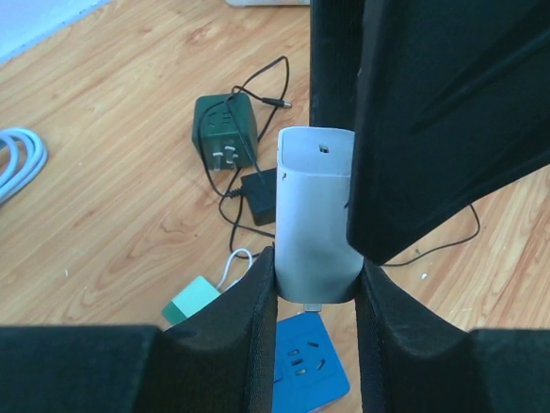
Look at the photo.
Could you figure out which of the plug at pixel (316, 211) and the blue socket cube at pixel (305, 370) is farther away?
the blue socket cube
Depth to the spot at (438, 8), please.
approximately 0.063 meters
From the camera's point of view, is the spot at (393, 137) or the spot at (198, 79) farther away?
the spot at (198, 79)
What's the depth to the spot at (251, 47)?
approximately 0.551 meters
What's the camera depth reading for the spot at (27, 83)?
approximately 0.533 meters
